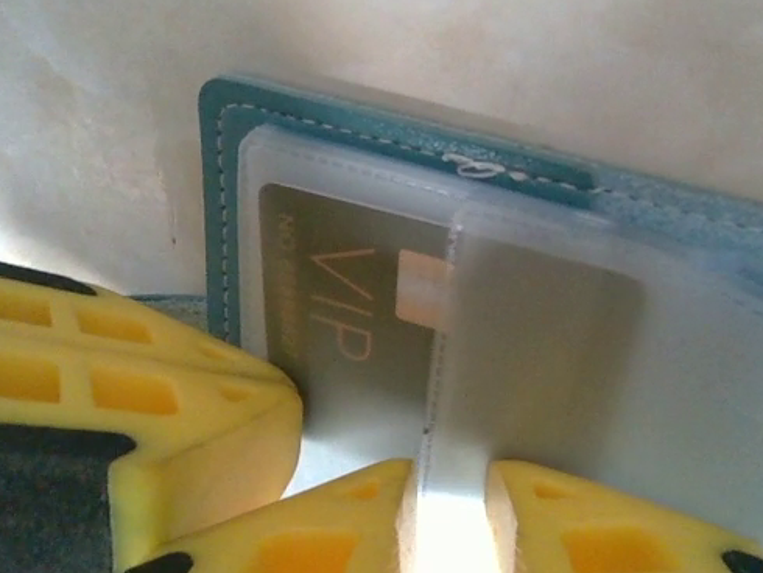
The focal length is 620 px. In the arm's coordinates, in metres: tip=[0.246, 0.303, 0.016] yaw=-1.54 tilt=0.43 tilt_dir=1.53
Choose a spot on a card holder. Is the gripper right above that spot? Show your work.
Card holder: pixel (225, 209)
Where the gripper would land: (460, 484)
Error right in the picture ≈ -0.041 m
Error up in the picture ≈ 0.038 m
Picture right, in the arm's axes = (cos(yaw), sin(yaw)) = (cos(-1.54), sin(-1.54)) = (0.031, -1.000)
Picture up, in the arm's axes = (-sin(yaw), cos(yaw)) = (1.000, 0.031)
Move = error right · picture right + error up · picture up = -0.041 · (0.031, -1.000) + 0.038 · (1.000, 0.031) = (0.037, 0.042) m
New position = tip + move = (0.246, 0.303) + (0.037, 0.042) = (0.283, 0.345) m
Distance to move = √(0.037² + 0.042²) = 0.056 m
Lined up (within 0.02 m)? 0.056 ≥ 0.02, so no
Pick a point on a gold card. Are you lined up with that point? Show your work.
Gold card: pixel (338, 313)
Where the gripper would land: (460, 484)
Error right in the picture ≈ -0.019 m
Error up in the picture ≈ 0.026 m
Picture right, in the arm's axes = (cos(yaw), sin(yaw)) = (cos(-1.54), sin(-1.54)) = (0.031, -1.000)
Picture up, in the arm's axes = (-sin(yaw), cos(yaw)) = (1.000, 0.031)
Move = error right · picture right + error up · picture up = -0.019 · (0.031, -1.000) + 0.026 · (1.000, 0.031) = (0.025, 0.020) m
New position = tip + move = (0.246, 0.303) + (0.025, 0.020) = (0.271, 0.323) m
Distance to move = √(0.025² + 0.020²) = 0.032 m
Lined up (within 0.02 m)? 0.032 ≥ 0.02, so no
